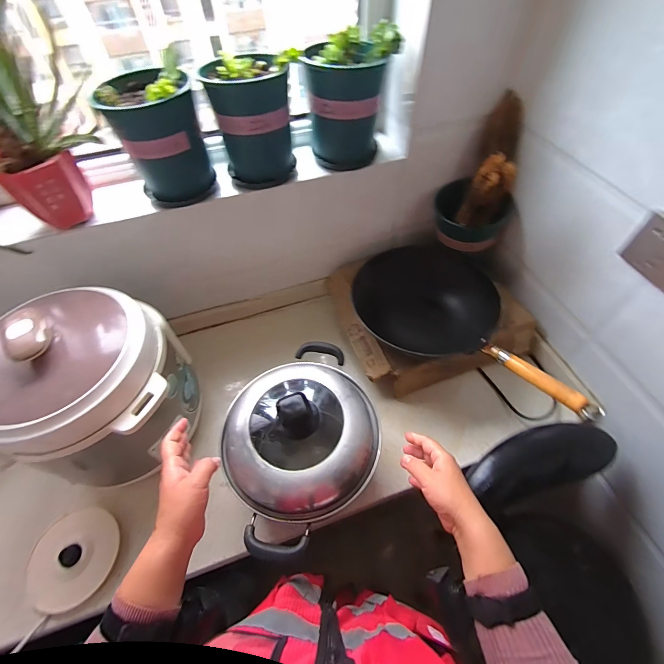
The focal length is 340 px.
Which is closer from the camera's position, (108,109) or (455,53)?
(108,109)

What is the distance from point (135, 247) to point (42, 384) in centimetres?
35.2

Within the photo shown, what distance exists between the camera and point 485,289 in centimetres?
75.7

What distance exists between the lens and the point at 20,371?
0.48 metres

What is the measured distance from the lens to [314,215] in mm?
922

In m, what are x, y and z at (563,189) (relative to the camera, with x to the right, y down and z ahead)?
(0.427, -0.263, 0.637)

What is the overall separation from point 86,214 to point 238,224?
1.074 ft

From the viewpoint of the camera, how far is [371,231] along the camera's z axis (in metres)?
0.94

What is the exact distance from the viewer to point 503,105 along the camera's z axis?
682mm

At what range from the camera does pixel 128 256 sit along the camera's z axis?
730 millimetres

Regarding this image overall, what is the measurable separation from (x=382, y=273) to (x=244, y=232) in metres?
0.38

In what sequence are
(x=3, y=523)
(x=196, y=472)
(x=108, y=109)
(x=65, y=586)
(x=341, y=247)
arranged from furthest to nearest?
1. (x=341, y=247)
2. (x=3, y=523)
3. (x=65, y=586)
4. (x=108, y=109)
5. (x=196, y=472)

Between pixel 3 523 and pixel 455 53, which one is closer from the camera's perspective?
pixel 455 53

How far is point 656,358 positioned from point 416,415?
426 millimetres

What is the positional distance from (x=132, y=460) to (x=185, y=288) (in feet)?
1.34

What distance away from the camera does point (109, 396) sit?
1.657 ft

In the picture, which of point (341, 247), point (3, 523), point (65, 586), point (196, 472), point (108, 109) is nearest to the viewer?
point (196, 472)

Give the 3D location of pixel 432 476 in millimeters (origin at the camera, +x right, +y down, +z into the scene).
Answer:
(132, 189, 450)

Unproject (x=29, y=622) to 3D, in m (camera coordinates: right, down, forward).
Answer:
(-0.501, 0.480, 0.570)

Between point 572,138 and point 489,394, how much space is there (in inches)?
20.06

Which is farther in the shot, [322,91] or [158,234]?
[158,234]

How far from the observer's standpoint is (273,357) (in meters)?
0.91

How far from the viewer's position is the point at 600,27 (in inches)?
19.57
